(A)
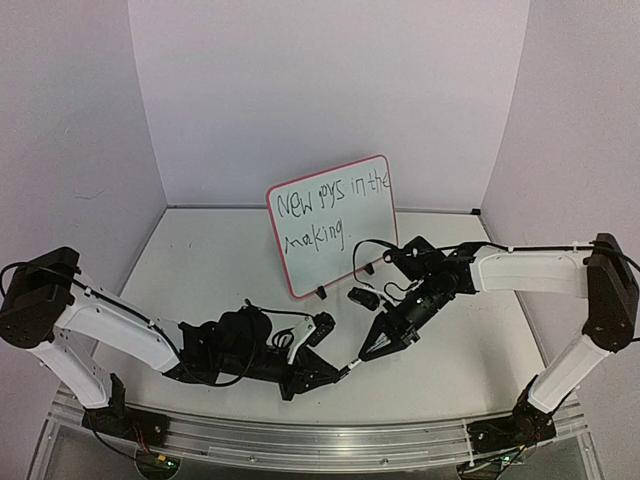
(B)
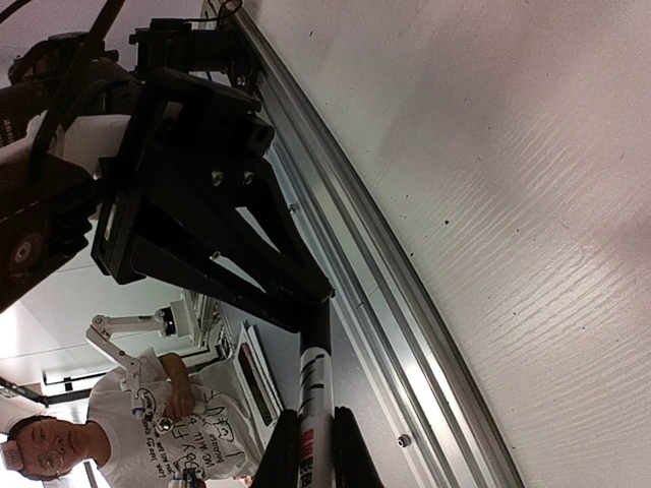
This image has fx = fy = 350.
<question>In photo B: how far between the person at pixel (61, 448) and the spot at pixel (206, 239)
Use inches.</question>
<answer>Straight-line distance, the person at pixel (61, 448) to the spot at pixel (206, 239): 38.7 inches.</answer>
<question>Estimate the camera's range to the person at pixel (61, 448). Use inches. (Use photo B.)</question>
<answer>The person at pixel (61, 448) sits 25.4 inches from the camera.</answer>
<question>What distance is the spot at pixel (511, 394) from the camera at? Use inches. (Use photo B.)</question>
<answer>The spot at pixel (511, 394) lies at roughly 7.2 inches from the camera.</answer>
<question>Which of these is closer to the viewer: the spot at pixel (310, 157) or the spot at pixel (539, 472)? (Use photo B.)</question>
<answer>Of the two, the spot at pixel (310, 157) and the spot at pixel (539, 472), the one nearest the camera is the spot at pixel (539, 472).</answer>
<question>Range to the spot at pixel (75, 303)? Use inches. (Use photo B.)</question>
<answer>Seen from the camera, the spot at pixel (75, 303) lies at a depth of 70.5 inches.</answer>
